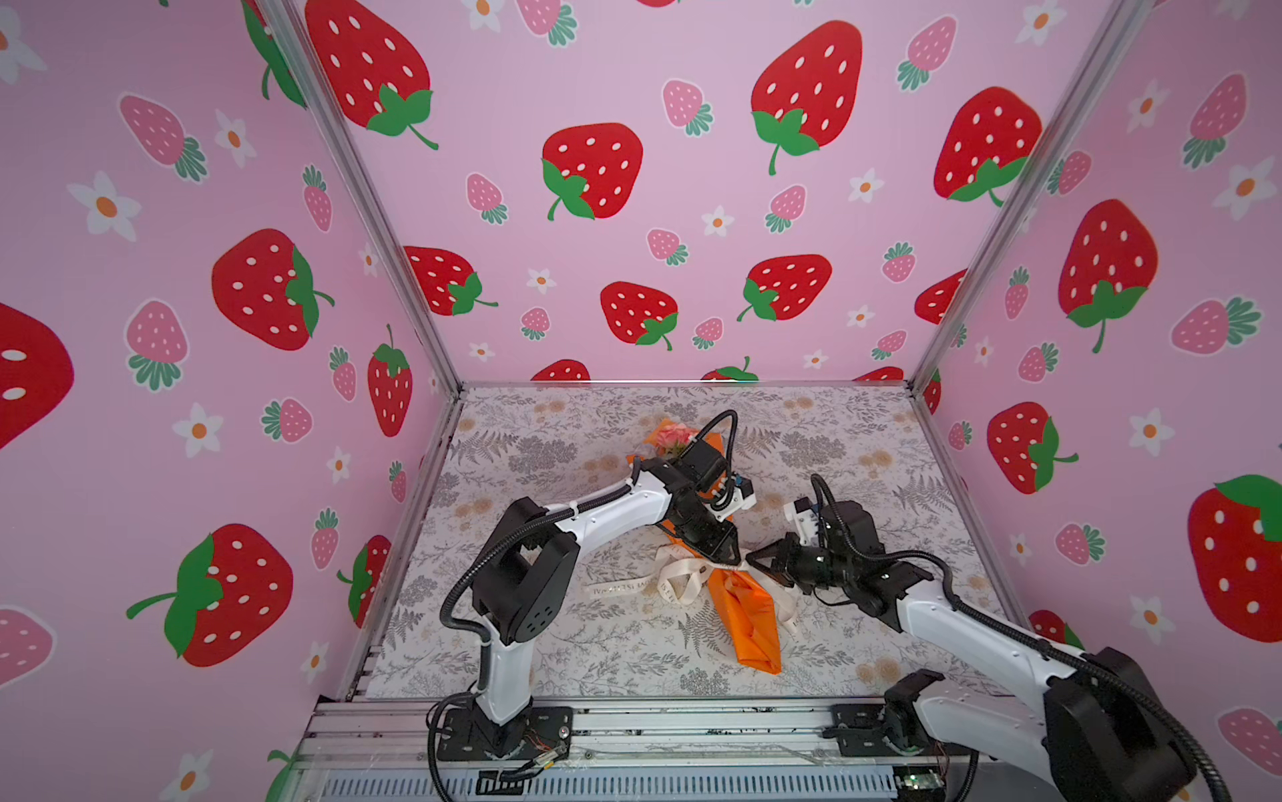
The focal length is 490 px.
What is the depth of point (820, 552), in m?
0.736
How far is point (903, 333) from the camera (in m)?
1.170
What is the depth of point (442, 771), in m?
0.703
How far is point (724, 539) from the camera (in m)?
0.763
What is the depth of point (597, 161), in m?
0.881
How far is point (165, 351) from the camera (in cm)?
54.7
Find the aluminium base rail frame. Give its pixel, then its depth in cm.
(356, 750), 74.3 cm
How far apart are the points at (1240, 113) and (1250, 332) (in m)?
0.258
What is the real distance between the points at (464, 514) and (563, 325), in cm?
47.9
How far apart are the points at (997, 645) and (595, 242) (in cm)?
90.5
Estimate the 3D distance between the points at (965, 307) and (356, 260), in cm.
124.8
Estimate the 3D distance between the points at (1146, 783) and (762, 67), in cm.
97.6
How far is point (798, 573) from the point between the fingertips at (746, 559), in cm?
10.8
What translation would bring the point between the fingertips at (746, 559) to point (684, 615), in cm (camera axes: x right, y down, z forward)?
-10.5, 11.2, 4.2
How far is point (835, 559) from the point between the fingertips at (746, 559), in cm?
16.5
